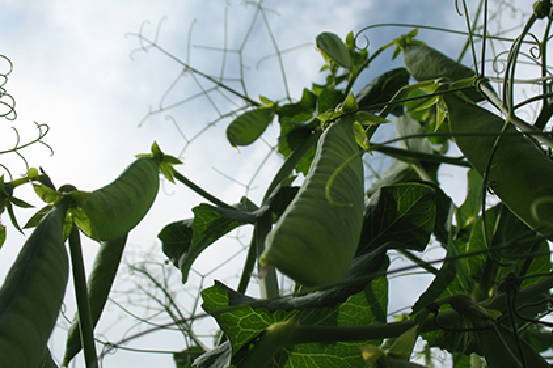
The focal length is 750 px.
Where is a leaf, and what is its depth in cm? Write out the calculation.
Location: (304, 359)
Edges: (233, 349), (378, 342)
Apparent span = sqrt((378 - 233)^2 + (349 - 342)^2) = 145 px
Actual span ≈ 5.4 cm
Distance from the camera = focal length * actual span / apparent span = 750 * 5.4 / 145 = 27.9 cm
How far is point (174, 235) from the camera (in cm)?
35.9
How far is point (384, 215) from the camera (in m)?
0.287
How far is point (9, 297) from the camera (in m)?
0.191
